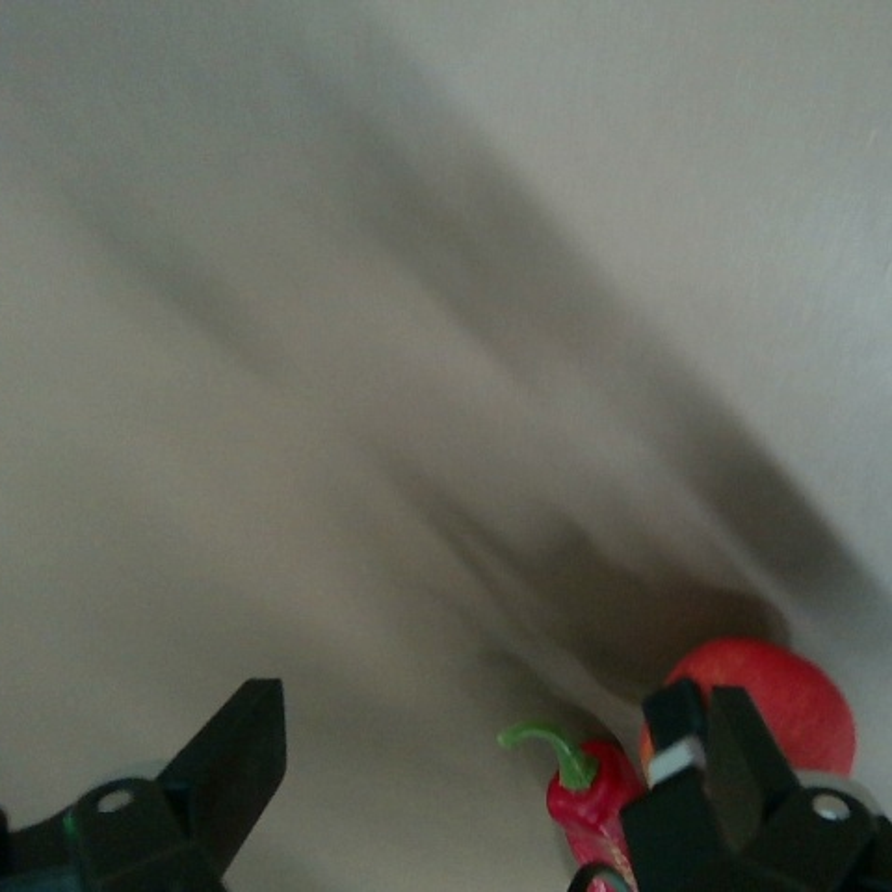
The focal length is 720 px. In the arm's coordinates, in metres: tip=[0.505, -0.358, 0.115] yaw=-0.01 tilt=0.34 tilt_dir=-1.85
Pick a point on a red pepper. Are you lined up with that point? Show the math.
Red pepper: pixel (597, 781)
Going straight down, the gripper lands at: (543, 490)
Gap right in the picture ~ 0.022 m
Gap up in the picture ~ -0.123 m
Picture right, in the arm's axes = (cos(yaw), sin(yaw)) = (cos(-0.01), sin(-0.01)) = (1.000, -0.010)
Picture up, in the arm's axes = (-sin(yaw), cos(yaw)) = (0.010, 1.000)
Move = gap right * picture right + gap up * picture up = 0.022 * (1.000, -0.010) + (-0.123) * (0.010, 1.000) = (0.021, -0.123) m
Target = tip + move = (0.505, -0.358) + (0.021, -0.123) = (0.526, -0.481) m
Length of the move = sqrt(0.021**2 + (-0.123)**2) = 0.125 m
Lined up (within 0.02 m)? 0.125 >= 0.02, so no
